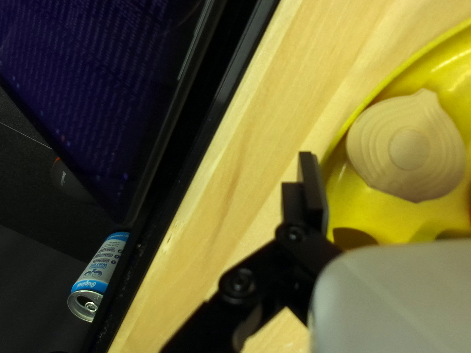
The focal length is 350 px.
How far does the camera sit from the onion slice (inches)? 6.6 inches from the camera.
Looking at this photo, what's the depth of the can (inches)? I'd say 17.4 inches.
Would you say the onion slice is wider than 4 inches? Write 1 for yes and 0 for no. 0
